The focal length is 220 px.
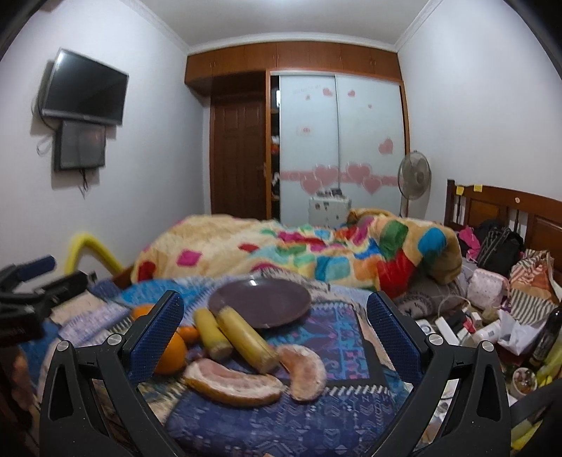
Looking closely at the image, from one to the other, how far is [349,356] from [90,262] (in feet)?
5.009

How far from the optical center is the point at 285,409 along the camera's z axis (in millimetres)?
178

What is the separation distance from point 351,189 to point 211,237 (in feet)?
5.448

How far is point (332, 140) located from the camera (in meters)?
2.029

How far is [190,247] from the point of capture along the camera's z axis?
0.802 m

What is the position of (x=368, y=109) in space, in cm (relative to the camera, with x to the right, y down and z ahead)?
(99.4, -130.8, 187.7)

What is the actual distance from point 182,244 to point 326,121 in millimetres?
1902

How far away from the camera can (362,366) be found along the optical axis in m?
0.233

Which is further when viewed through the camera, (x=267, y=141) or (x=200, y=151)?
(x=200, y=151)

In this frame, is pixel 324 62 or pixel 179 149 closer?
pixel 324 62

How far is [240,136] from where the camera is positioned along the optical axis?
8.782 ft

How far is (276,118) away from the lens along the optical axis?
2.095m

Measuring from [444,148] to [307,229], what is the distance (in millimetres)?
1372

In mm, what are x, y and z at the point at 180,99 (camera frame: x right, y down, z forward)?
(-1093, -1551, 2010)

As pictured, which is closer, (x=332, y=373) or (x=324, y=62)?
(x=332, y=373)

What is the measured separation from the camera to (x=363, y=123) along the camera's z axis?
192.8 centimetres

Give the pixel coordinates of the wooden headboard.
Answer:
(509, 210)

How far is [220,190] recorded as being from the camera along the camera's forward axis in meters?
2.891
